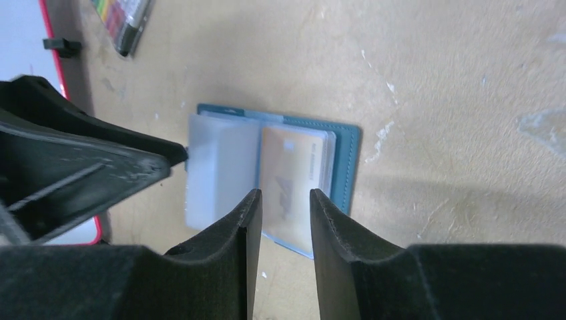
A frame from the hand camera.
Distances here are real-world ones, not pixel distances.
the point at (x=526, y=126) ↔ the point at (x=245, y=203) distance: 13.4 cm
more distant of the point at (x=493, y=93) / the point at (x=466, y=251): the point at (x=493, y=93)
viewer distance to the point at (x=526, y=126): 13.3 cm
the point at (x=251, y=222) distance to camera: 10.0 cm
closest to lens, the point at (x=248, y=286) or the point at (x=245, y=203): the point at (x=248, y=286)
the point at (x=251, y=222) distance from the point at (x=466, y=251): 7.5 cm
direct distance the point at (x=163, y=44)–the point at (x=248, y=286): 28.7 cm
